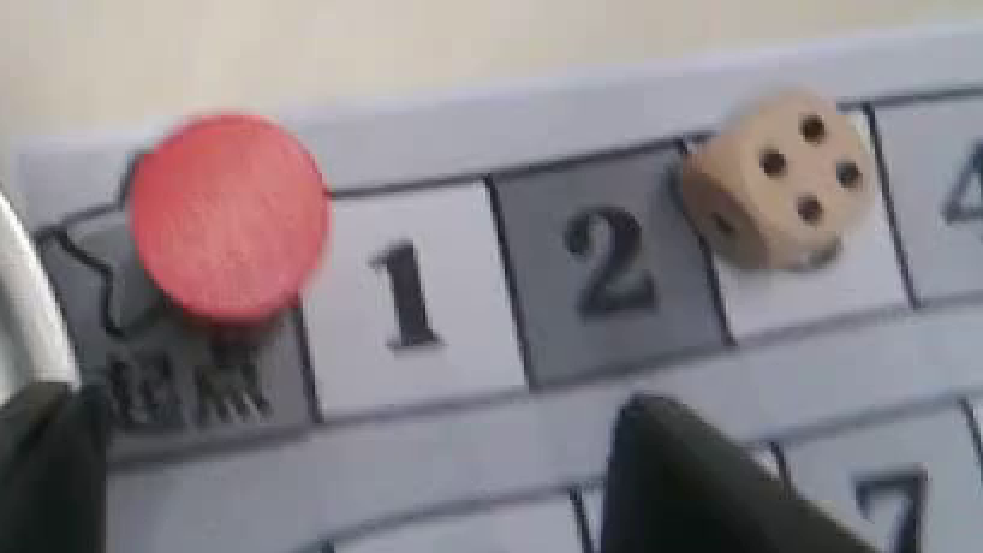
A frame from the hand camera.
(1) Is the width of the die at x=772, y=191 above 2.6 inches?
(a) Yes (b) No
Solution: (b) No
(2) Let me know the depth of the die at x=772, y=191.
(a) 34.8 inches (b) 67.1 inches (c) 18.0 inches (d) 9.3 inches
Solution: (d) 9.3 inches
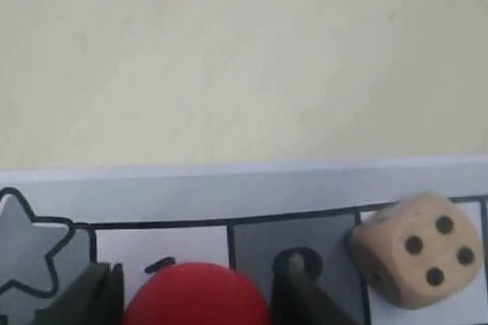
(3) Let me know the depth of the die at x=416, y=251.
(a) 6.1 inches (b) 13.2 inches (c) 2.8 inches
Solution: (a) 6.1 inches
